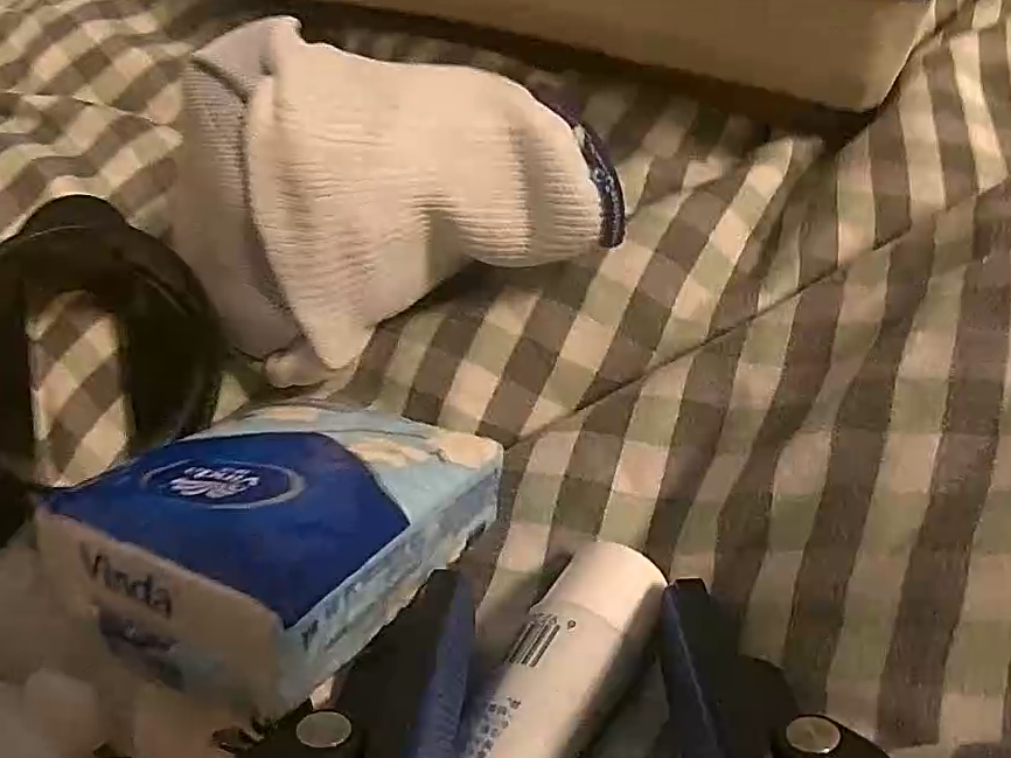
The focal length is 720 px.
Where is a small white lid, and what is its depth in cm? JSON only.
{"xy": [615, 583], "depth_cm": 11.5}
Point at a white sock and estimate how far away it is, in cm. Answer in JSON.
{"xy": [336, 182], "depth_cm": 11.6}
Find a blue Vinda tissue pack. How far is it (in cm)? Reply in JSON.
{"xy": [239, 556], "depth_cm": 8.3}
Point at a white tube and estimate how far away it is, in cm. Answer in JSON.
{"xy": [577, 651], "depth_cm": 11.0}
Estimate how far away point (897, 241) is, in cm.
13.9
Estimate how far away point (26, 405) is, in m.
0.130
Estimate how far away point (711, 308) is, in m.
0.157
